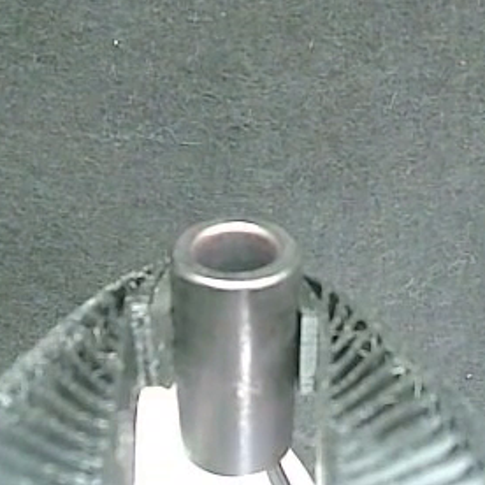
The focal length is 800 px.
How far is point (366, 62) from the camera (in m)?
0.23
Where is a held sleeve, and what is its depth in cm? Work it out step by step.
Pixel: (236, 364)
Edges: (234, 220), (247, 472)
Apparent size = √((247 - 234)² + (472 - 220)²) = 252 px
True size ≈ 4.1 cm
Depth = focal length · true size / apparent size = 800 · 4.1 / 252 = 13.0 cm
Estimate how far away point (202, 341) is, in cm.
12.0
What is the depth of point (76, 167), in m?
0.23
